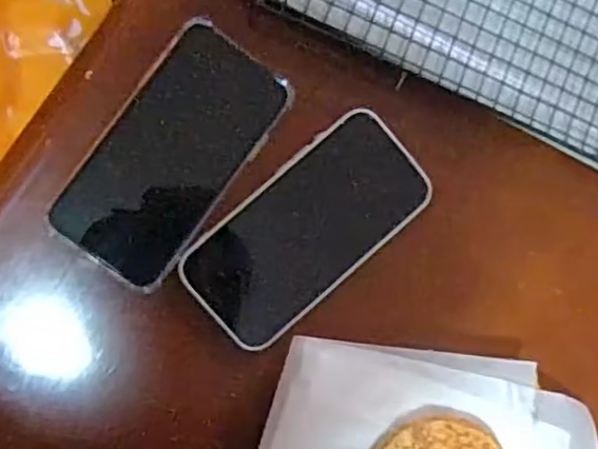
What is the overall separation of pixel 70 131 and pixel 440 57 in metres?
0.23

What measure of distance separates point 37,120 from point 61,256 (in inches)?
3.29

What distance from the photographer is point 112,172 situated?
38.7cm

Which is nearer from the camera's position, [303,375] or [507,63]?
[303,375]

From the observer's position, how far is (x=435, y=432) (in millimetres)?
356

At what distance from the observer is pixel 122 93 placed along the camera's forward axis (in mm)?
392

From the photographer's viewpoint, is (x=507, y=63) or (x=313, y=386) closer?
(x=313, y=386)

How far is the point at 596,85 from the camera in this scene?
0.42 meters

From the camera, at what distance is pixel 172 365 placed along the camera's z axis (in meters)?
0.40

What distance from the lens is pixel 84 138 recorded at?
0.39 metres

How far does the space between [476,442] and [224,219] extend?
18.3 cm

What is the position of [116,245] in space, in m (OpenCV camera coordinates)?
(-0.108, 0.012, 0.391)

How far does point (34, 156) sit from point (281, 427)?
0.21 metres

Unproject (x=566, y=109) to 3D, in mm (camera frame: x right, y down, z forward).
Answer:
(166, -72, 417)

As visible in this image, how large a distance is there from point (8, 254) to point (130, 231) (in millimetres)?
70

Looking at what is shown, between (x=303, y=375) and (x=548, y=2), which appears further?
(x=548, y=2)

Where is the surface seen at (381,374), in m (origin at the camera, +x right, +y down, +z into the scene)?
(0.046, 0.084, 0.377)

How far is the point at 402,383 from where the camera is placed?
1.246 ft

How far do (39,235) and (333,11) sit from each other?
0.22 metres

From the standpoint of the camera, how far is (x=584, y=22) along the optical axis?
418 millimetres

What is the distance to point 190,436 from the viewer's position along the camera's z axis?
395mm
